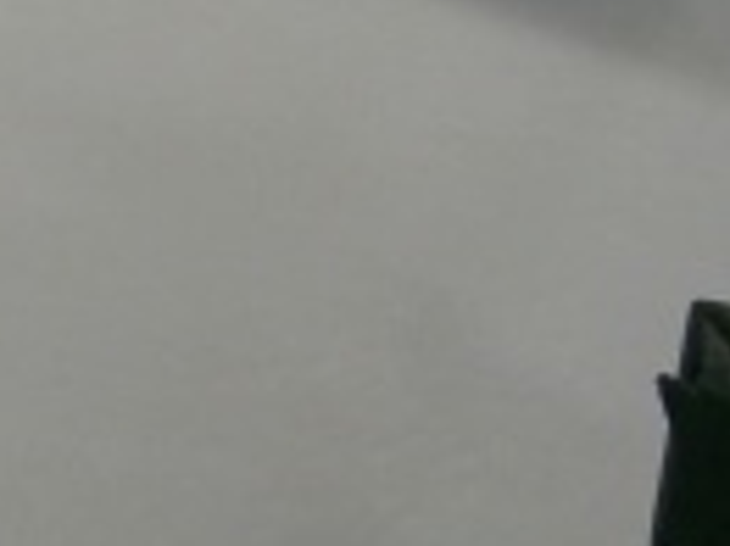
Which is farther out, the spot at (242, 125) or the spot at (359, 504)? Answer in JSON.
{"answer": "spot at (242, 125)"}
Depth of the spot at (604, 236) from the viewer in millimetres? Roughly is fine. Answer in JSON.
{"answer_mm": 223}
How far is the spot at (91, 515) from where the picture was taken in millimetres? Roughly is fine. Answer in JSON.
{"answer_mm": 180}
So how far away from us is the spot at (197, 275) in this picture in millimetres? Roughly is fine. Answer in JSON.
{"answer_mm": 207}
